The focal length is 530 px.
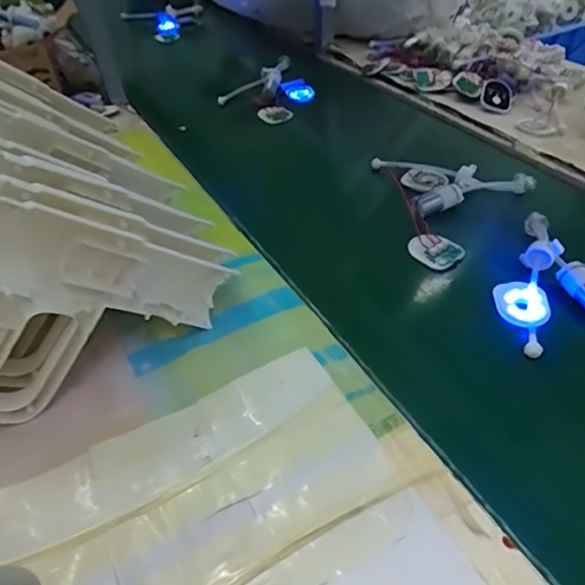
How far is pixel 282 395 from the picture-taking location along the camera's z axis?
42.9cm

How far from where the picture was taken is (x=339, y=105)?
3.593ft

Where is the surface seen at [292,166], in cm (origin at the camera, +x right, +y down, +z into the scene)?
(0.1, -29.5, 123.4)

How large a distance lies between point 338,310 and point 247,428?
130.5cm

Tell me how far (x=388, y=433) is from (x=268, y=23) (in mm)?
995

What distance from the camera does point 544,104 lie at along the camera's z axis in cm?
83.0

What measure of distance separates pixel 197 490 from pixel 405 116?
102.8cm

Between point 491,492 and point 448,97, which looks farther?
point 448,97

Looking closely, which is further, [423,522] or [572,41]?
[572,41]

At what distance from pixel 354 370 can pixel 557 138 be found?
1.744 feet

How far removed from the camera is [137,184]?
1.929 ft

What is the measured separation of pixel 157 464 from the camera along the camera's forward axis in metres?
0.39

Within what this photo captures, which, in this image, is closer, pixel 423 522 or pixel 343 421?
pixel 423 522

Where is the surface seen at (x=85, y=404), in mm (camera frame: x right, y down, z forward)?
(-176, 95, 447)

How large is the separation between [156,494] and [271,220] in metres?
1.07

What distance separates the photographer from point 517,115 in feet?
2.64

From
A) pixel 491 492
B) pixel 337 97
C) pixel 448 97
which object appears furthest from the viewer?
pixel 337 97

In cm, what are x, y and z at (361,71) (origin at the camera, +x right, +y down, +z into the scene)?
(12.5, -40.3, 95.8)

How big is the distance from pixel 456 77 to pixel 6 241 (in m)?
0.73

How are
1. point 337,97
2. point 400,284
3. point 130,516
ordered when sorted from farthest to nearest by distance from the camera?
point 400,284 → point 337,97 → point 130,516

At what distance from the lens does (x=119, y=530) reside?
35.9 centimetres

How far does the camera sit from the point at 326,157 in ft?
4.11

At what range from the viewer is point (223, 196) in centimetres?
124.9
